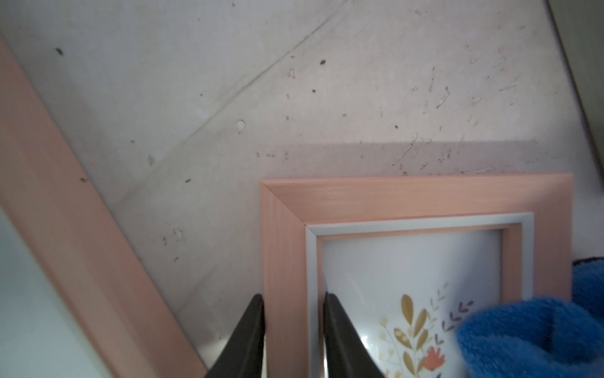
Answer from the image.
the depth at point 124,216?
8.9 centimetres.
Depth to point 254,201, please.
9.7 centimetres.
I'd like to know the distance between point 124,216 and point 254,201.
5.4 centimetres.
